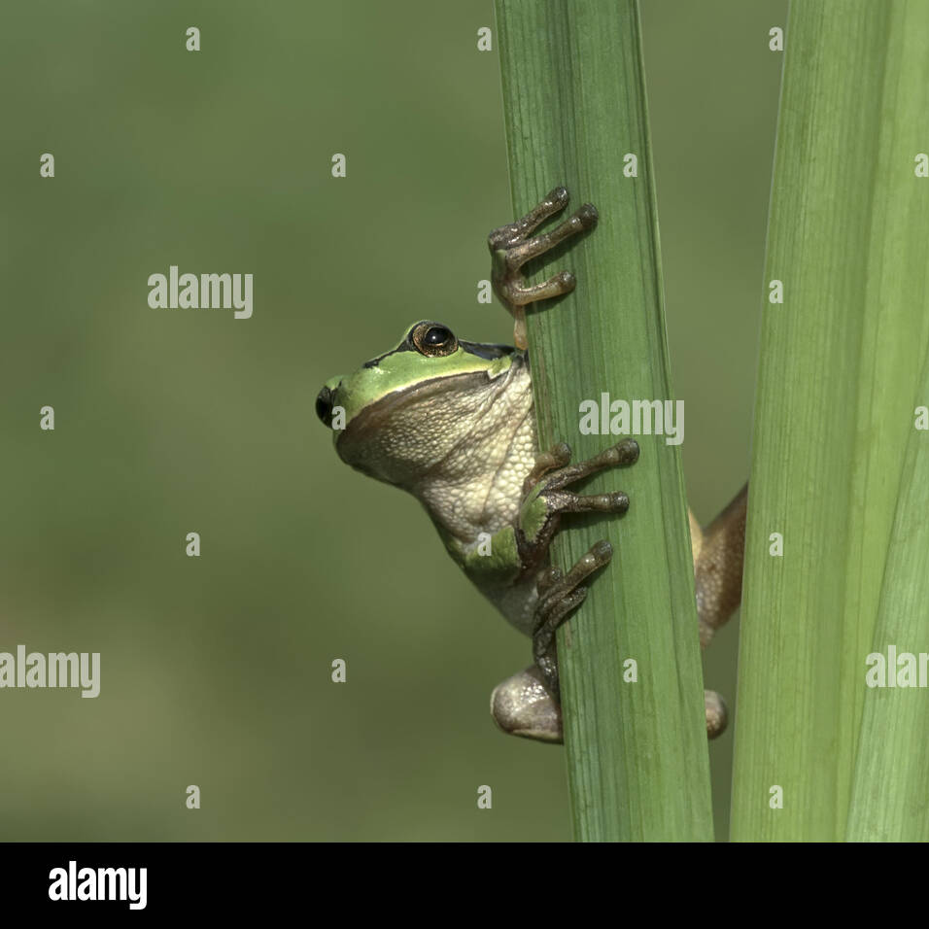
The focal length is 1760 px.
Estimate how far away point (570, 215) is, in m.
0.081
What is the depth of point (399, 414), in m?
0.128
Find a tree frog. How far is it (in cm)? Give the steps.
Location: (505, 471)
Edges: (426, 324), (710, 734)
Span in the image = sqrt((710 - 426)**2 + (734 - 324)**2) = 499 px
Real span ~ 3.7 cm
Distance = focal length * real span / span in the image = 1760 * 3.7 / 499 = 13.1 cm
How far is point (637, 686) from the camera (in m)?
0.083
